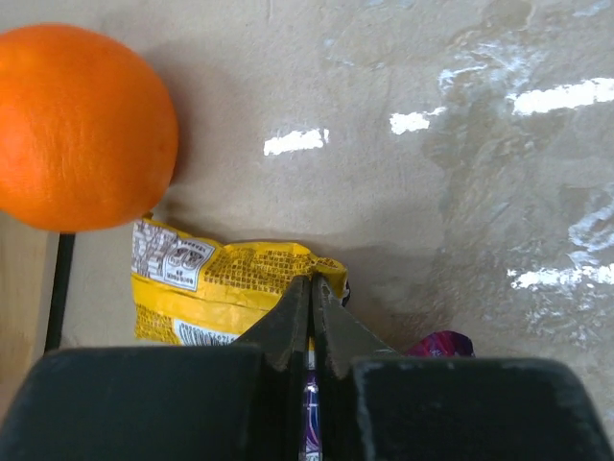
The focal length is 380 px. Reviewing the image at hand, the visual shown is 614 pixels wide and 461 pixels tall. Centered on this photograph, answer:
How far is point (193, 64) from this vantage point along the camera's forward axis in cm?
16.4

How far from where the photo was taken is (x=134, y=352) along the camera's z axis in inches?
1.32

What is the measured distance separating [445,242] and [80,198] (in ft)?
0.43

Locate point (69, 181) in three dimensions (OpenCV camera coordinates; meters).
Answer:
(-0.079, -0.018, 0.120)

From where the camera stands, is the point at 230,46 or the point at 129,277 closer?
the point at 230,46

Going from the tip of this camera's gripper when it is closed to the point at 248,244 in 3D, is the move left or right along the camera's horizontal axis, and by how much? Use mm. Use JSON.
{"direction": "left", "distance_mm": 27}

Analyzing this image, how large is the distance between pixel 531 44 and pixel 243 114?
0.358ft

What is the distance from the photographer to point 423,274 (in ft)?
0.50

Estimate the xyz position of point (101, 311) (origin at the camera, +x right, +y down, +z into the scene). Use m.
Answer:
(-0.128, 0.045, 0.224)

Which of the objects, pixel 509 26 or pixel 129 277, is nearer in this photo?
pixel 509 26

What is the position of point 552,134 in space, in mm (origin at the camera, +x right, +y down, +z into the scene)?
(79, -34, 125)

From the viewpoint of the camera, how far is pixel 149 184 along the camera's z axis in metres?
0.14

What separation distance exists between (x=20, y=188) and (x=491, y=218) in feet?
0.53

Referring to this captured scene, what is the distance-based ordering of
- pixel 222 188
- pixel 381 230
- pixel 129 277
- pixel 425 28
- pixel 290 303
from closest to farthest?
pixel 290 303 → pixel 425 28 → pixel 381 230 → pixel 222 188 → pixel 129 277

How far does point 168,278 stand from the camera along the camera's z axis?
0.16 m

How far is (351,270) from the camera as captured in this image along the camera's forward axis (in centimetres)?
16.1

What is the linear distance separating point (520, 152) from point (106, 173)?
0.460 ft

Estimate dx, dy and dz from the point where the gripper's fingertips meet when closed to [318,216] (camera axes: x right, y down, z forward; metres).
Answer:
(0.003, -0.026, 0.012)

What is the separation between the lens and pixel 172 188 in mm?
183

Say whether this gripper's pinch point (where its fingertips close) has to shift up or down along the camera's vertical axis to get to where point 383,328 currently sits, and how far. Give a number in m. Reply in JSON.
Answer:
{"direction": "down", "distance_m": 0.022}

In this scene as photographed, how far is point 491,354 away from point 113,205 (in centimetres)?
13.3

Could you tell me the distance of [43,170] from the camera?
0.386ft

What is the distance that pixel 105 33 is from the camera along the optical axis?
0.576ft

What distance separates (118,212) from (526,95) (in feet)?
0.48

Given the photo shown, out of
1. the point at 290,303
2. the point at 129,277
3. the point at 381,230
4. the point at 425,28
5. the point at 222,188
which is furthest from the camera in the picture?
the point at 129,277

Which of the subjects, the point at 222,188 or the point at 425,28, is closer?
the point at 425,28

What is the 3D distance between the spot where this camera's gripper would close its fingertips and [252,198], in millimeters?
48
